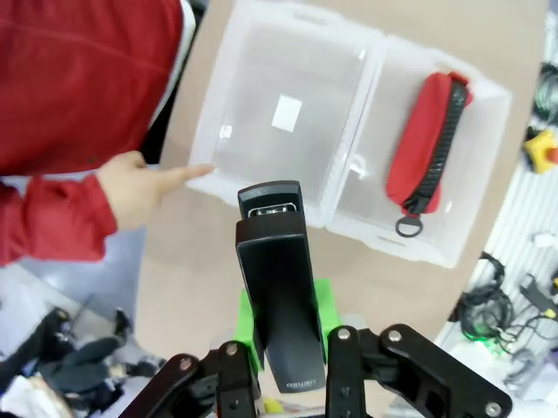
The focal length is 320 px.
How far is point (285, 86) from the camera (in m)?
0.461
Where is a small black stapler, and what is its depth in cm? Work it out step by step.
Location: (277, 279)
Opposite edges: (247, 292), (313, 283)
Span in the image = sqrt((313 - 247)^2 + (292 - 283)^2) = 67 px
True span: about 2.6 cm
Depth = focal length * true span / span in the image = 320 * 2.6 / 67 = 12.4 cm
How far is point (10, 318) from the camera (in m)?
1.722
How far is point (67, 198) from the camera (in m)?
0.292
